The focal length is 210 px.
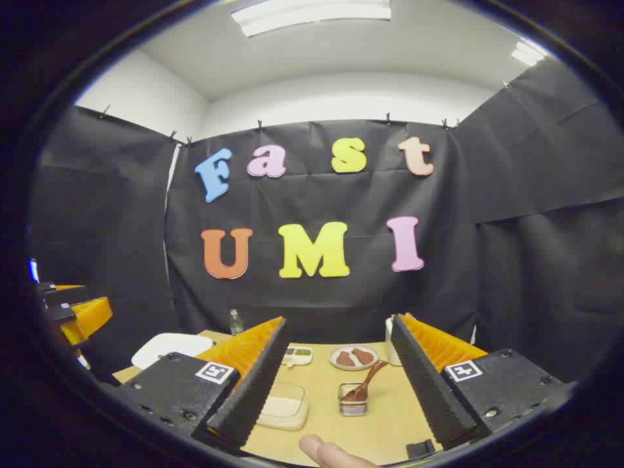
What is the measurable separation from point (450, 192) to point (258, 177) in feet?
3.643

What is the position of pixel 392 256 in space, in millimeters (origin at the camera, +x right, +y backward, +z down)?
(397, -968, 126)

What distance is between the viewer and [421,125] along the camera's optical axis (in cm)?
112.2

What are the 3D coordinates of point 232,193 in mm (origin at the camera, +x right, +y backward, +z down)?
(-456, -1102, -259)

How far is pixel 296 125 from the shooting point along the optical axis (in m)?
1.157

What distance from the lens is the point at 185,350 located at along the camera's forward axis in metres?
0.460

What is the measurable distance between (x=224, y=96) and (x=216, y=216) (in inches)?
72.40

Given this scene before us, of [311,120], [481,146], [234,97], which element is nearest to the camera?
[481,146]

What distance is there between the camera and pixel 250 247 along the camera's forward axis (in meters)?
1.058

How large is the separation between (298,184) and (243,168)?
1.162 ft

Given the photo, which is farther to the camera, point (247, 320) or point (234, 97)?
point (234, 97)

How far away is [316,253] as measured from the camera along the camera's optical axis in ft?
3.426

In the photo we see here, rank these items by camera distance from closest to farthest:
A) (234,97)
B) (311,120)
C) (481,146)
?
(481,146) < (311,120) < (234,97)

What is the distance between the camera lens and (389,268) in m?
0.961

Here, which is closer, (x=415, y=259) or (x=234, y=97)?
(x=415, y=259)

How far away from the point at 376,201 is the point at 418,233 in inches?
11.63

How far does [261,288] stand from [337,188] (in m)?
0.720

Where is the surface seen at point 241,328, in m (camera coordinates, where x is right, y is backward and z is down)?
(-0.325, -0.798, 0.467)

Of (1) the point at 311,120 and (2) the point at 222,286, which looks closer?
(2) the point at 222,286

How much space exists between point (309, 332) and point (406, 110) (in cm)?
197.5

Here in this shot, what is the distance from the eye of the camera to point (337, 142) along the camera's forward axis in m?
1.140

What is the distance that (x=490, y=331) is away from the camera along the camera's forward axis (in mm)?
665

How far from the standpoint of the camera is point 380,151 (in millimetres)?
1114
